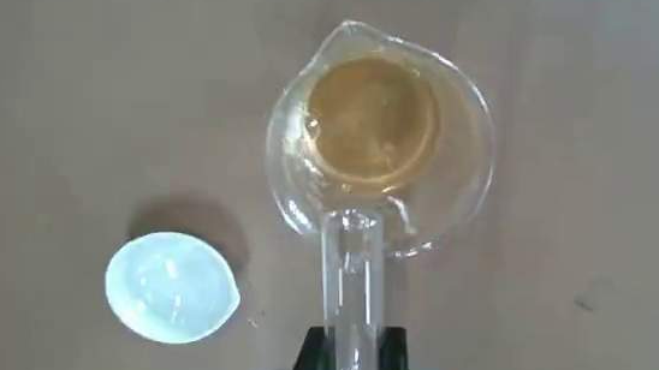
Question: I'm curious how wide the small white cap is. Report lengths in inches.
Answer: roughly 2.7 inches

